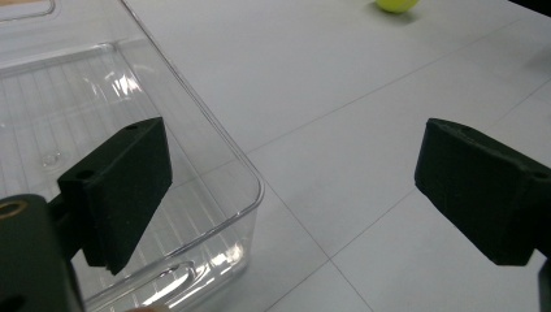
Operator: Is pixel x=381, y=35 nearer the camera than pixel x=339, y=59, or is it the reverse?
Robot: pixel x=339, y=59
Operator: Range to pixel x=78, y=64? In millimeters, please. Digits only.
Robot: 245
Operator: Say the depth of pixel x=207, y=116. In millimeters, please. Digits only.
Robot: 214
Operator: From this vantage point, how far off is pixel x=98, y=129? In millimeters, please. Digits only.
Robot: 199
